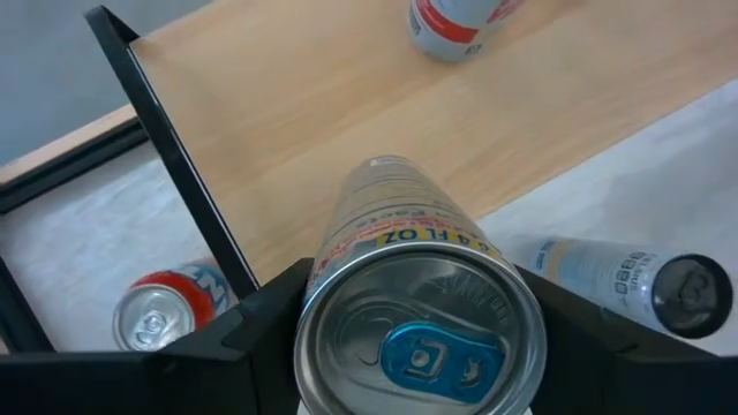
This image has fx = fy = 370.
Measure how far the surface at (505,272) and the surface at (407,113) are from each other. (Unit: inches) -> My estimate is 7.1 in.
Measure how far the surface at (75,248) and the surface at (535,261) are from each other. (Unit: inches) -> My estimate is 18.2 in.
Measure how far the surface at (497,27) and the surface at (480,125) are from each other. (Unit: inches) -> My estimate is 2.4 in.
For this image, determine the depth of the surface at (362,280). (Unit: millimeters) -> It's about 74 mm away.
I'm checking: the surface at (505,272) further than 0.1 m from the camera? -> No.
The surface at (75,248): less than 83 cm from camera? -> Yes.
